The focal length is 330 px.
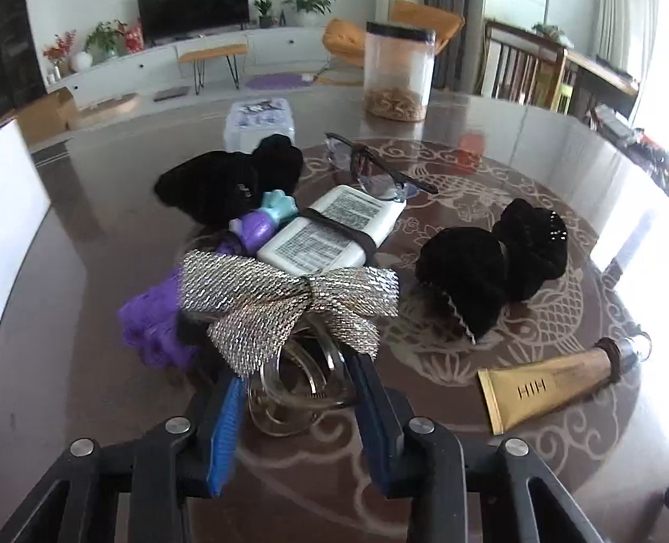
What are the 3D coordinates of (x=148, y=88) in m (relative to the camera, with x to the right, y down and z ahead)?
(-1.430, -1.489, 2.015)

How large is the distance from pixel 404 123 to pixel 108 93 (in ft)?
9.035

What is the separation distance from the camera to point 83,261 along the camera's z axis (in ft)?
0.586

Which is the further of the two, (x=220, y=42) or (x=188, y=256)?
(x=220, y=42)

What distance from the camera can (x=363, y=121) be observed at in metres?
0.345

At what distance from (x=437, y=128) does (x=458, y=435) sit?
0.341m

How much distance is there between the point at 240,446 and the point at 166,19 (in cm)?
294.2

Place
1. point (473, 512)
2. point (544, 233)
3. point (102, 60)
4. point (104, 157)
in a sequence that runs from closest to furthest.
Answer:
point (473, 512) → point (544, 233) → point (104, 157) → point (102, 60)

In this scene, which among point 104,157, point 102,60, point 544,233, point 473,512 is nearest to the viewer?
point 473,512

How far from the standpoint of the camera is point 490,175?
0.934ft

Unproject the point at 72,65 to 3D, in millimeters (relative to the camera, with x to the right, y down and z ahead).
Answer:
(-2069, -1753, 1640)

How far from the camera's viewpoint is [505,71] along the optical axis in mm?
1740

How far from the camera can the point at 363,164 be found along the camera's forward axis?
0.234 metres

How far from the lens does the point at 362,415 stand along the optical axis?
9.1 cm

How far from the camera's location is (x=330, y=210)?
0.643 feet

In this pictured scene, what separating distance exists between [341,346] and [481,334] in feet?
0.256

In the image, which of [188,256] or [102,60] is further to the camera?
[102,60]

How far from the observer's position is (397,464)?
0.224 feet

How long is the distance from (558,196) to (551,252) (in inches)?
6.90

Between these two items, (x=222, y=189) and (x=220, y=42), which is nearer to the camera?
(x=222, y=189)

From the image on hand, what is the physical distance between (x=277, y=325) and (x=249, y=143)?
0.200m

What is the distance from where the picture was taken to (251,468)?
11.1 centimetres

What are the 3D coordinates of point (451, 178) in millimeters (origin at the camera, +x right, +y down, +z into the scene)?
(104, -81, 270)
